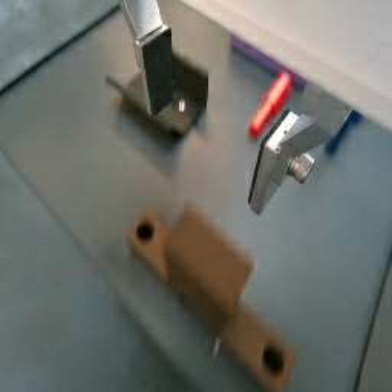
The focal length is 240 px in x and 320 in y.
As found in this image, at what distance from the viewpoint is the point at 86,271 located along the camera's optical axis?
0.25 meters

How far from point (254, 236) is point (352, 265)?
11.1cm

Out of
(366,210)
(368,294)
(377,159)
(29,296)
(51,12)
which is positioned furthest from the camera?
(51,12)

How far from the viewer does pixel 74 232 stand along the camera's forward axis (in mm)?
283

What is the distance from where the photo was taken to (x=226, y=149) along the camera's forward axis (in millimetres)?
334

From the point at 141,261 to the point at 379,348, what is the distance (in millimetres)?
242

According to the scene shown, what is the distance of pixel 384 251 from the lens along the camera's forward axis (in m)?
0.27

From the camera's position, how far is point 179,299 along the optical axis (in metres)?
0.25

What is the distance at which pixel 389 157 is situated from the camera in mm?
329

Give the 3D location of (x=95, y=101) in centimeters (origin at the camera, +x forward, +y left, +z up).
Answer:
(37.1, 15.0, 11.0)

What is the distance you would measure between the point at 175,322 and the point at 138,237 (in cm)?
7.6

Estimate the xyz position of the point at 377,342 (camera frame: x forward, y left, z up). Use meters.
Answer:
(0.226, -0.177, -0.105)

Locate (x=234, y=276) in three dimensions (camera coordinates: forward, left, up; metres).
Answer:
(0.160, -0.029, -0.041)

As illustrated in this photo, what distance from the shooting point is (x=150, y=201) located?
0.985 ft

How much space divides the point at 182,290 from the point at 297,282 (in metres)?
0.13

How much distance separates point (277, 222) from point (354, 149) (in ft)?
0.50

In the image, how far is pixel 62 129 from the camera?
0.35m

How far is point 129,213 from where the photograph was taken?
0.29 m

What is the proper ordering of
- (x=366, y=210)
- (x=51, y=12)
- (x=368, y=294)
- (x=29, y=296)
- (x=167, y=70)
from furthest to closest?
1. (x=51, y=12)
2. (x=366, y=210)
3. (x=368, y=294)
4. (x=29, y=296)
5. (x=167, y=70)

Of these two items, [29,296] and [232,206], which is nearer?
[29,296]

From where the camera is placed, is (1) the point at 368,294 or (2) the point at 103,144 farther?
(2) the point at 103,144

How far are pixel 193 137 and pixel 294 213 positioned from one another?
156mm

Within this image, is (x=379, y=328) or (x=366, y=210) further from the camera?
(x=366, y=210)
